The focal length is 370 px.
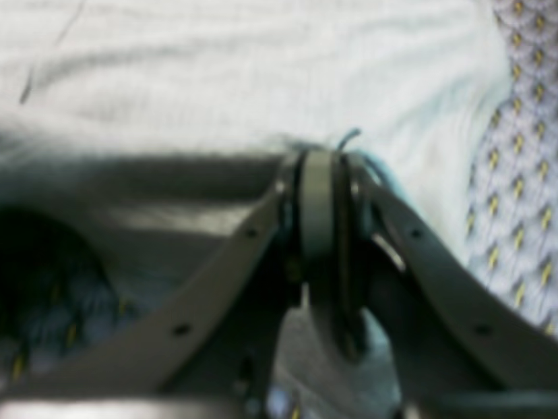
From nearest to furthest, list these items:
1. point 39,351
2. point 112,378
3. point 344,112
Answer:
point 112,378
point 39,351
point 344,112

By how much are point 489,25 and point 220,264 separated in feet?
1.223

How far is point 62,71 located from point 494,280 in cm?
35.3

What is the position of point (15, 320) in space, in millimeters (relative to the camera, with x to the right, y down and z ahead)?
(-138, 59, 220)

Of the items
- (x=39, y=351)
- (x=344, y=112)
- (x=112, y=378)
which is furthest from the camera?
(x=344, y=112)

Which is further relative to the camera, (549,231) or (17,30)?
(17,30)

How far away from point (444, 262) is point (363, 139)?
22.4cm

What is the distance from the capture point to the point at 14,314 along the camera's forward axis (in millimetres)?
221

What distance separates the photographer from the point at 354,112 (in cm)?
28.9

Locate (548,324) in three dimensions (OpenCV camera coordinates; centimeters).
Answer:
(18.2, 7.8, 22.5)

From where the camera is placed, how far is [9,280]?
227 mm

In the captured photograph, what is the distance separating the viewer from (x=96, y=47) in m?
0.311

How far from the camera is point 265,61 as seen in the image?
30.7 cm

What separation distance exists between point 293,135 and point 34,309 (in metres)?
0.189

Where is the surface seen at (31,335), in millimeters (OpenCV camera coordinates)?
(-129, 66, 217)

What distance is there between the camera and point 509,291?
235 millimetres

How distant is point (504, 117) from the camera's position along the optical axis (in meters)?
0.288

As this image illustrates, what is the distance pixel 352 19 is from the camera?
0.322 meters

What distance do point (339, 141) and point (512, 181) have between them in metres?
0.140

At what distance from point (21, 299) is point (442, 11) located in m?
0.389

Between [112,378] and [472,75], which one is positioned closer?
[112,378]

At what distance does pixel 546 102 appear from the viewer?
0.955 ft

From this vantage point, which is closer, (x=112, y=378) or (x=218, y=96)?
(x=112, y=378)
